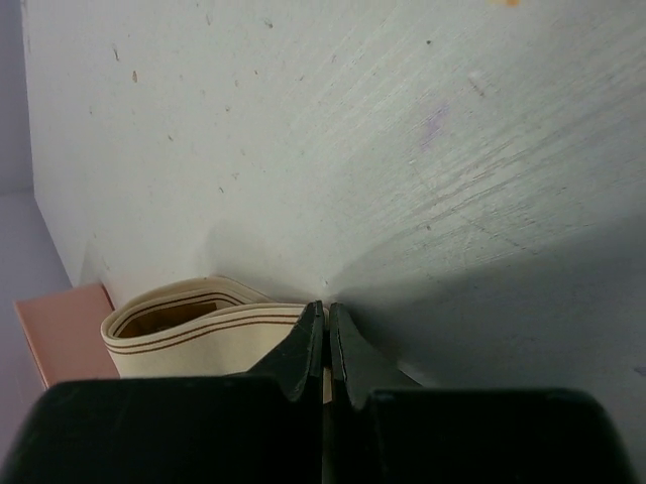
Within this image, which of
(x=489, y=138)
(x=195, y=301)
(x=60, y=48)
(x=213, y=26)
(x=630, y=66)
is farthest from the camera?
(x=60, y=48)

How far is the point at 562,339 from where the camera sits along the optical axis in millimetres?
93

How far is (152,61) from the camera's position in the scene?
203 mm

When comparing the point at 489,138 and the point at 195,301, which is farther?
the point at 195,301

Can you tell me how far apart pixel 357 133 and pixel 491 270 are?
5.5 centimetres

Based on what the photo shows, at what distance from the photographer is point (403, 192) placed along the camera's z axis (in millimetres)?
114

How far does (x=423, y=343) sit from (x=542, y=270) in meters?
0.046

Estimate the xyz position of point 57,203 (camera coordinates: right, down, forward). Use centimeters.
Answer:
(-37.2, -6.1, 53.2)

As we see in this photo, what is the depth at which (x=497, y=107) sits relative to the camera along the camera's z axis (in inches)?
3.48

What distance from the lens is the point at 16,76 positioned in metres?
0.460

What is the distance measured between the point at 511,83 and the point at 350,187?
0.057 m

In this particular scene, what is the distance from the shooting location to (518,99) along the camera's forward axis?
8.5 centimetres

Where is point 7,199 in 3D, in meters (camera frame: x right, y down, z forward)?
(-0.554, -0.084, 0.671)

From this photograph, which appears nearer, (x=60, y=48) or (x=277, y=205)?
(x=277, y=205)

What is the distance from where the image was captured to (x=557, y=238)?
0.087 m

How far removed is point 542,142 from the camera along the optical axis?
0.275 ft

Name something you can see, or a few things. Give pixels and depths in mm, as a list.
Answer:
- tray (56,338): 408 mm
- cream waistband (197,325): 169 mm

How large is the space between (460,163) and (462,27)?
0.031 metres
